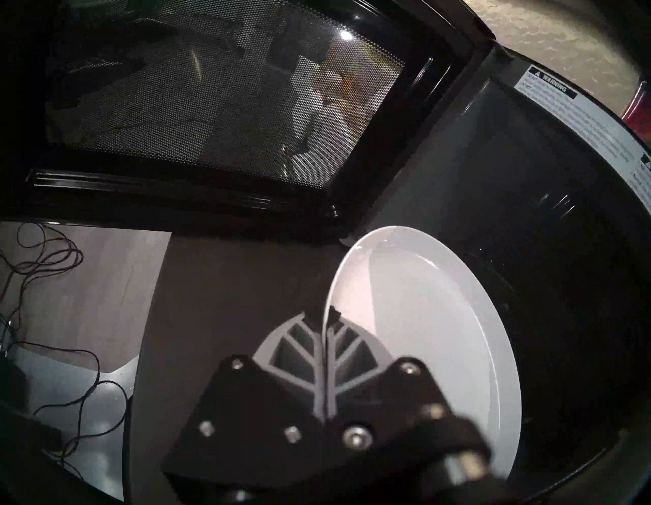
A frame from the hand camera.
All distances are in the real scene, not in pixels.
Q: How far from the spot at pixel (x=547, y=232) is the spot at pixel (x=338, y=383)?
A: 0.518m
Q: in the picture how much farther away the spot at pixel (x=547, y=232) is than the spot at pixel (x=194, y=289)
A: 0.161m
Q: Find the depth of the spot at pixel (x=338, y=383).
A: 0.076m
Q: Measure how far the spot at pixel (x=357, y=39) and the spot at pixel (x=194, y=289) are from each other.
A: 0.257m
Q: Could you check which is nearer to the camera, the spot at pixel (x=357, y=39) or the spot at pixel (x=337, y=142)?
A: the spot at pixel (x=357, y=39)
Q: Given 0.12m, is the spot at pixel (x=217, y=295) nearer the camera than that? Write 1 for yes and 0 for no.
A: 0
